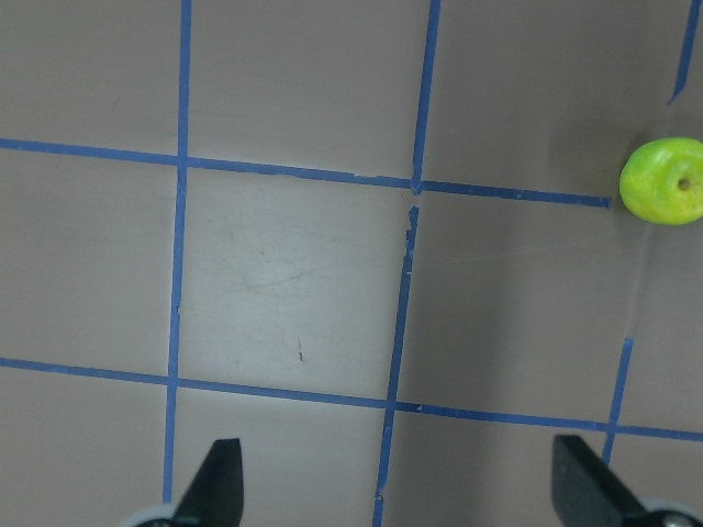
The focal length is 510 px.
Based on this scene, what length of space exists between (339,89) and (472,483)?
44.7cm

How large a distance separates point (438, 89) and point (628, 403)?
388 millimetres

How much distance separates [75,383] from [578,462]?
574 millimetres

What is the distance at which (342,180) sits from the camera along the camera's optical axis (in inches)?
20.34

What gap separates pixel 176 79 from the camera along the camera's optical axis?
506mm

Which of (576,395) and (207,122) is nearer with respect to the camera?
(207,122)

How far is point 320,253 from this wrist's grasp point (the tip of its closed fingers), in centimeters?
38.0

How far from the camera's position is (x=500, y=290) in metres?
0.530

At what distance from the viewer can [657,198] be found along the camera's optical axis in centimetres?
45.3

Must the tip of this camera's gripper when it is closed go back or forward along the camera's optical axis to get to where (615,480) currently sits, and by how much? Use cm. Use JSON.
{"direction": "back", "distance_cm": 4.3}

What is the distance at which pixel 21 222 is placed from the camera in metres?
0.535

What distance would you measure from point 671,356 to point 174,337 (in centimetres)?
53.0

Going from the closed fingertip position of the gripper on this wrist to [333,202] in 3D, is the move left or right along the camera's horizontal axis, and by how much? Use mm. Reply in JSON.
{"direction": "left", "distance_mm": 34}

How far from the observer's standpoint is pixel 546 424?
1.814 feet

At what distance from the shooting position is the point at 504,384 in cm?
54.7

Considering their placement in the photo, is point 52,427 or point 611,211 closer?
point 611,211

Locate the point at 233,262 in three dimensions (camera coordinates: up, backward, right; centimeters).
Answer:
(0.3, -53.5, -12.7)

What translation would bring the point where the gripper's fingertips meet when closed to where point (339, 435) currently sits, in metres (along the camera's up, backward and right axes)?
(-0.130, -0.403, -0.028)

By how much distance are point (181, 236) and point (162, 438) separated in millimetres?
230

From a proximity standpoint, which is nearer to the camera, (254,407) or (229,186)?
(229,186)

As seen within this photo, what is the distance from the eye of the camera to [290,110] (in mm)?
507

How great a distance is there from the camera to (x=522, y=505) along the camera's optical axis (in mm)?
570

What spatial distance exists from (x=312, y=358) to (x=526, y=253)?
251 millimetres

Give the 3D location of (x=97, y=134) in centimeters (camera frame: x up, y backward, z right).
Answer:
(13.3, -51.7, -26.1)

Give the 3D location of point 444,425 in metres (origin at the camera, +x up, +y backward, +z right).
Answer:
(-0.175, -0.557, 0.098)
